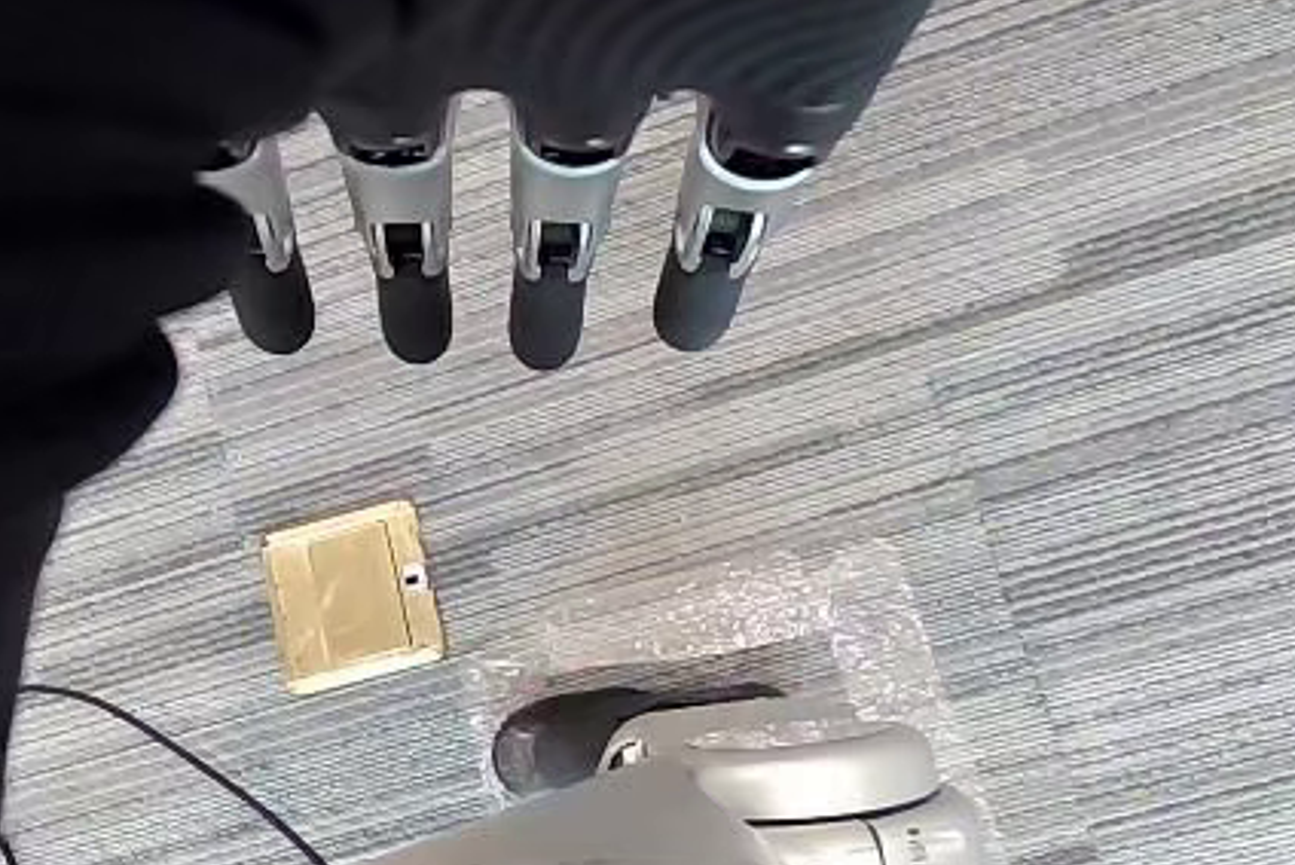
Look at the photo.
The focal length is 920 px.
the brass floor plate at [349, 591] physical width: 11.1 centimetres
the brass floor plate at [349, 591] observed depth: 62.5 centimetres
